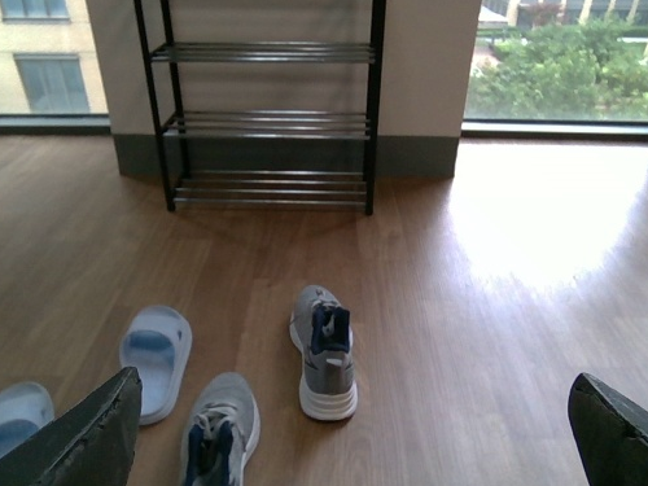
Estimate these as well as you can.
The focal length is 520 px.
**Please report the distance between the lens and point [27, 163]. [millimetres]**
1511 mm

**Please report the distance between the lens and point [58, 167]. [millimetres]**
1498 mm

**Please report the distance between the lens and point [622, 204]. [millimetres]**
1361 mm

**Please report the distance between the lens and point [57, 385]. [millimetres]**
761 mm

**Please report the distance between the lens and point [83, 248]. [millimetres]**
1111 mm

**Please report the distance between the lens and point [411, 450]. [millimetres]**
684 mm

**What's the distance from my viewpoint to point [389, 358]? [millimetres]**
835 mm

